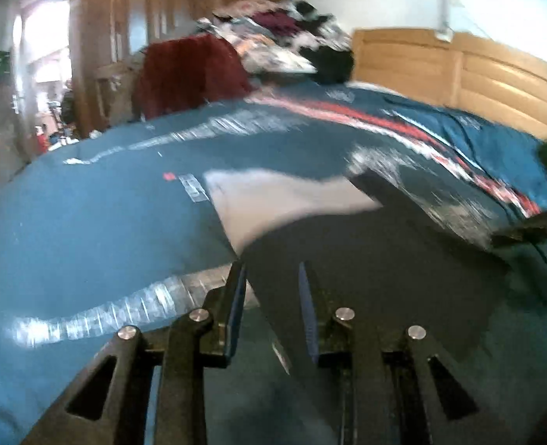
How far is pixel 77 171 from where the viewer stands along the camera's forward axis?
0.491m

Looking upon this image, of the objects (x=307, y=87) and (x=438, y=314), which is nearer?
(x=438, y=314)

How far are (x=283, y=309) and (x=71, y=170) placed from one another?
0.694 meters

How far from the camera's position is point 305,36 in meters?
1.170

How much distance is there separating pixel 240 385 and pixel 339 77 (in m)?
1.437

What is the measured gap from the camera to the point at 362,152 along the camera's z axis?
50.7 centimetres

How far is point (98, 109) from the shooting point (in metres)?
1.218

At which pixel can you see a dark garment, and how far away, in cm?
(372, 260), 27.1 cm

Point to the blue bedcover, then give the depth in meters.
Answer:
(80, 218), 0.332 meters

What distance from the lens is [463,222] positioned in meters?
0.319

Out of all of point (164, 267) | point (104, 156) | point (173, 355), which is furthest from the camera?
point (104, 156)

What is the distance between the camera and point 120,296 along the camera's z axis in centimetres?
22.7

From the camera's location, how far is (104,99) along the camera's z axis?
47.17 inches

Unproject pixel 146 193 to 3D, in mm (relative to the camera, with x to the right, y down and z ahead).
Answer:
(-237, -54, 401)

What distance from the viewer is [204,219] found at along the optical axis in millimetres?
342

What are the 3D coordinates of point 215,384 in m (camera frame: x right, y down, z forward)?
(-0.048, 0.135, 0.162)

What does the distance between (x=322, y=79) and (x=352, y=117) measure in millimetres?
608

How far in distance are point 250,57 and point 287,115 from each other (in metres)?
0.785

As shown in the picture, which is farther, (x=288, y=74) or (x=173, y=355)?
(x=288, y=74)
